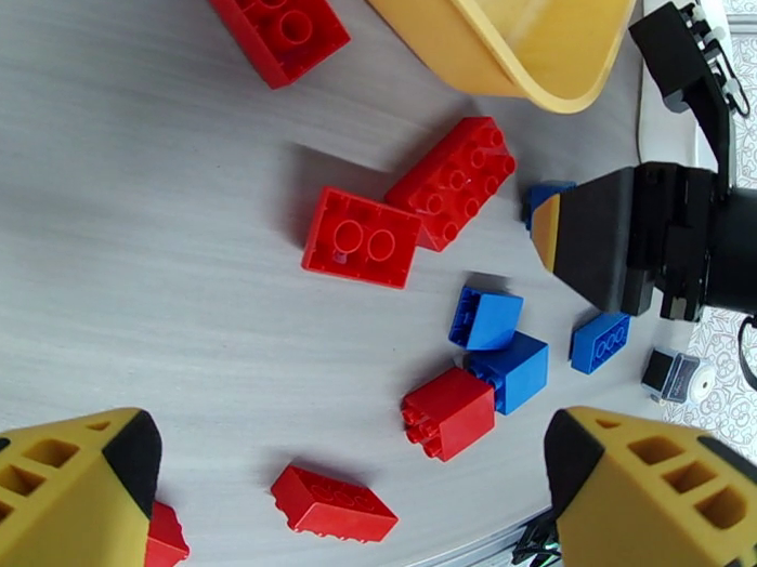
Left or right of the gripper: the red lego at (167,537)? left
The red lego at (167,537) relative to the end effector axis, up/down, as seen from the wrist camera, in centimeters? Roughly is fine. 10 cm down
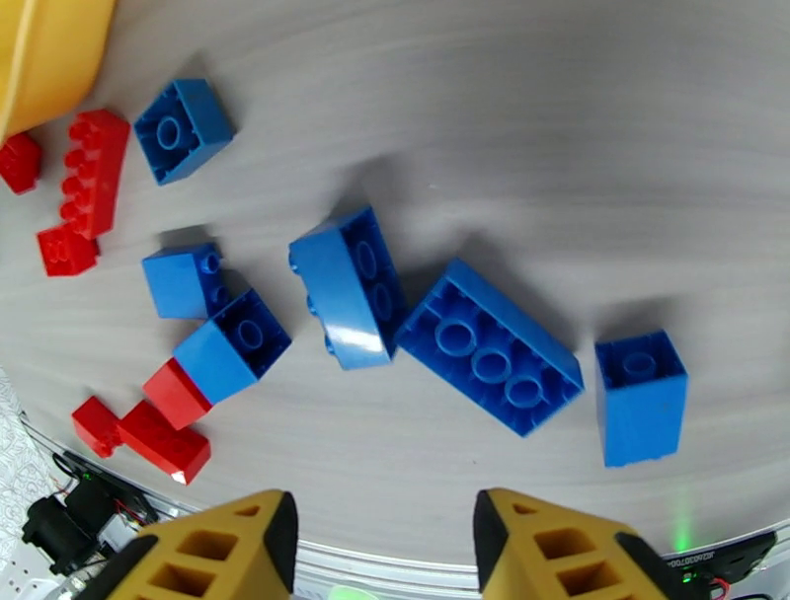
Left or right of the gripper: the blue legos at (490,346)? right
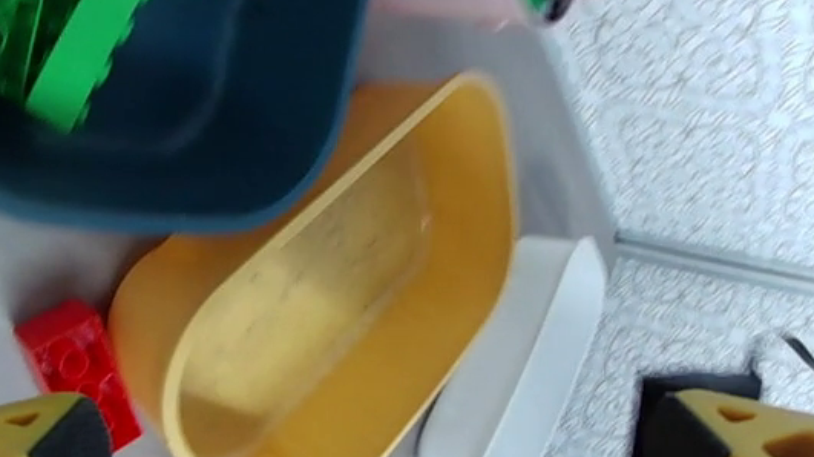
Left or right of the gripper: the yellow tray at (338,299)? left
